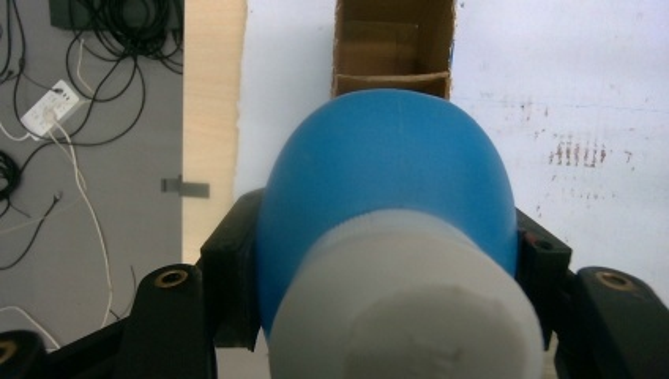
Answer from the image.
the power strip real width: 0.11m.
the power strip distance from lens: 1.21m.
